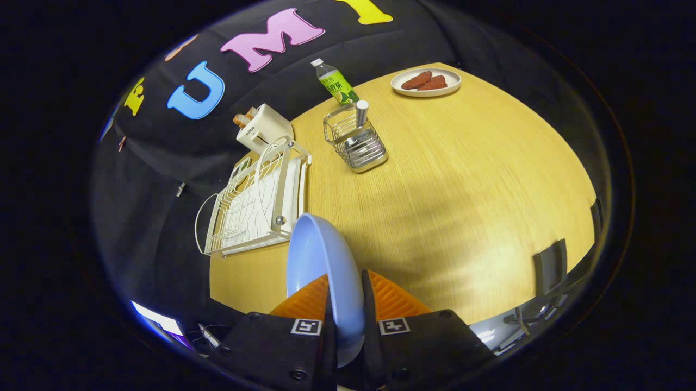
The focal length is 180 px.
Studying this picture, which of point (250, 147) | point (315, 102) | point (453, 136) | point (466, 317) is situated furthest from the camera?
point (315, 102)

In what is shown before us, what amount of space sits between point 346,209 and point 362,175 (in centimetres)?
7.8

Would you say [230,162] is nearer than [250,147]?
No

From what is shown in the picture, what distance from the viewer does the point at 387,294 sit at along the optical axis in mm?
98

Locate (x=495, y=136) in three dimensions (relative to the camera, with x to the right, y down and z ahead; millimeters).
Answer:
(252, -134, 216)

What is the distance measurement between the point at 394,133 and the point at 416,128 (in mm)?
47

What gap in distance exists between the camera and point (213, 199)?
876 millimetres

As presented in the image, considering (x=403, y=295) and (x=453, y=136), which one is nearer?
(x=403, y=295)

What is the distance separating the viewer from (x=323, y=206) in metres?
0.340

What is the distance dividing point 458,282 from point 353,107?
0.347 m

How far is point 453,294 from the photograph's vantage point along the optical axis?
0.546 feet

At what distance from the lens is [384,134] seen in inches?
13.61

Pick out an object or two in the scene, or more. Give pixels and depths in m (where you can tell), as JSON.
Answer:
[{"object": "spoon", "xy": [361, 115], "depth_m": 0.188}, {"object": "white dish rack", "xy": [255, 206], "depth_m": 0.446}, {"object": "wire basket", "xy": [356, 142]}, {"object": "wooden table", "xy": [462, 206], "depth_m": 0.212}, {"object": "blue plate", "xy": [321, 260]}]

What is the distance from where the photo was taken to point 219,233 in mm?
518

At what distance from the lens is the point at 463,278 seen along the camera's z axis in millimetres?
170

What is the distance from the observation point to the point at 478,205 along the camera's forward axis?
0.658ft

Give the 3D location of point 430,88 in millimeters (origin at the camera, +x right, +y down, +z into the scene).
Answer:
(188, -317, 315)

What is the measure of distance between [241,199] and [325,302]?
22.37 inches
